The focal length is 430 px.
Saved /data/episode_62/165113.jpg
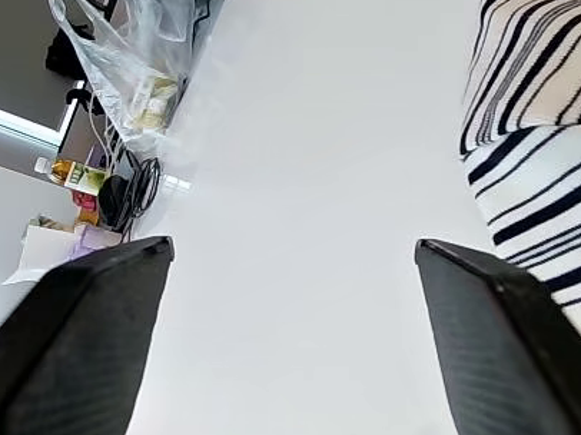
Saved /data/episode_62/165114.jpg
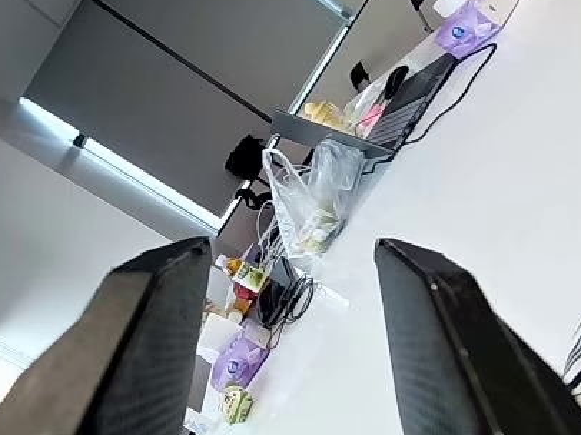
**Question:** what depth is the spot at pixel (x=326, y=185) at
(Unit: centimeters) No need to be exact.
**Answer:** 86 cm

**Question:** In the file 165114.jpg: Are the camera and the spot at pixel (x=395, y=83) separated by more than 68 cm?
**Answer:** yes

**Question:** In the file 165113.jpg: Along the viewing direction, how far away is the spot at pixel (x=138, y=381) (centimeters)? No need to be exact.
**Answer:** 9 cm

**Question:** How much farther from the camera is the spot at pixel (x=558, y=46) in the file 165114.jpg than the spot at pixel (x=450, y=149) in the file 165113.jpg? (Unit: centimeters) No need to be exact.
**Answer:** 30 cm

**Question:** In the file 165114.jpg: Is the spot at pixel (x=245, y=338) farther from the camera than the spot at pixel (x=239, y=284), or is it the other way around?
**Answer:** the spot at pixel (x=239, y=284)

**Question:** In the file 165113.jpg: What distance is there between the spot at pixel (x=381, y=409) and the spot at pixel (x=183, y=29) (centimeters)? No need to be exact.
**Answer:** 68 cm

